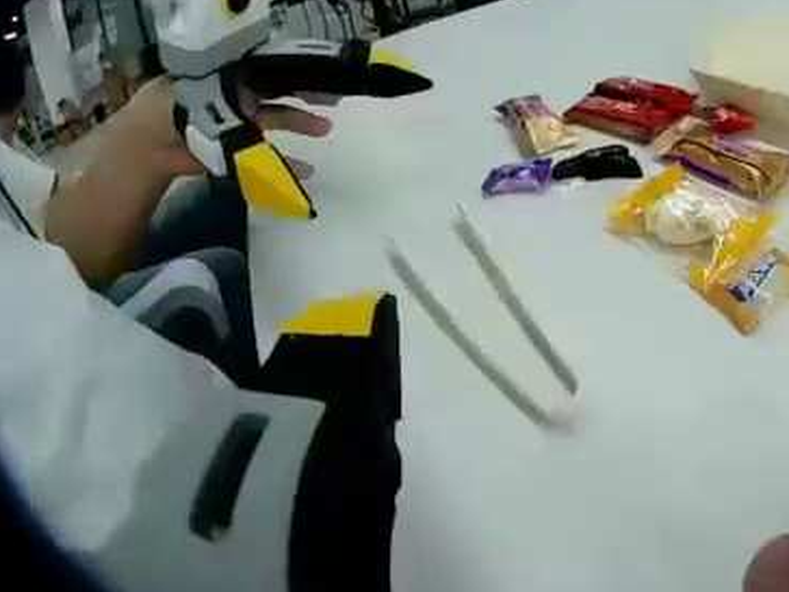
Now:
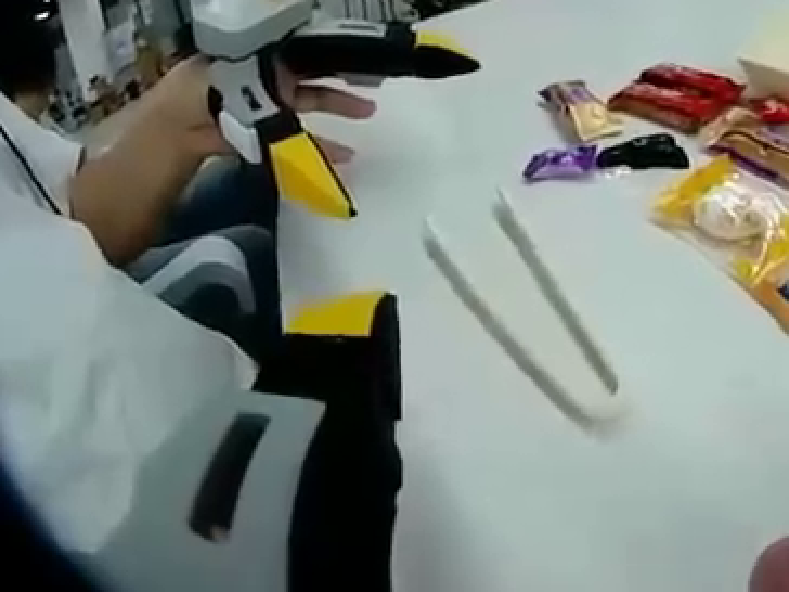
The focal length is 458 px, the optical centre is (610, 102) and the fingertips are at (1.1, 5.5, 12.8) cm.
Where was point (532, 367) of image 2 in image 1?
[494, 373]
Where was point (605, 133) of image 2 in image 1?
[561, 145]
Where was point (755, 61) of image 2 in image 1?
[707, 71]
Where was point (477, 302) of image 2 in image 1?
[442, 312]
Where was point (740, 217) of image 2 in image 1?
[691, 223]
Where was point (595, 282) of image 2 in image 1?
[552, 291]
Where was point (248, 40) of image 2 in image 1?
[210, 59]
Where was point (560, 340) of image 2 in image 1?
[521, 347]
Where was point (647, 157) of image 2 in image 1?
[601, 168]
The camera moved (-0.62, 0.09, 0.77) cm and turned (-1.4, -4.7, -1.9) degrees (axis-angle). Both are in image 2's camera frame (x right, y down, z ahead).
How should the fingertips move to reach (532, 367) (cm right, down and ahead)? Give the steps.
Same point in image 1: (494, 373)
Lens distortion: too large to triangulate
Depth by eye ≈ 15.2 cm
Right of the camera ≈ -3.0 cm
Down from the camera ≈ 10.1 cm
Offset = (right, down, depth) - fingertips = (-3.0, 10.1, 15.2) - (1.1, 5.5, 12.8) = (-4.1, 4.6, 2.4) cm
Is that point where the fingertips would close? no
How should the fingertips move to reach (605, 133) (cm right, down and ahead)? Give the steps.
Same point in image 1: (561, 145)
Lens distortion: small
Without the rotation = (561, 145) rotated by (1.4, 4.7, 1.9) degrees = (598, 133)
Parallax in x = 598 - 605 = -7 px, too small to triangulate
Depth by eye ≈ 29.8 cm
Right of the camera = (x - centre x) * depth / focal length = (605 - 610) * 29.8 / 458 = -0.3 cm
Down from the camera = (y - centre y) * depth / focal length = (133 - 102) * 29.8 / 458 = 2.0 cm
Offset = (right, down, depth) - fingertips = (-0.3, 2.0, 29.8) - (1.1, 5.5, 12.8) = (-1.4, -3.5, 17.0) cm
Is that point where the fingertips would close? no
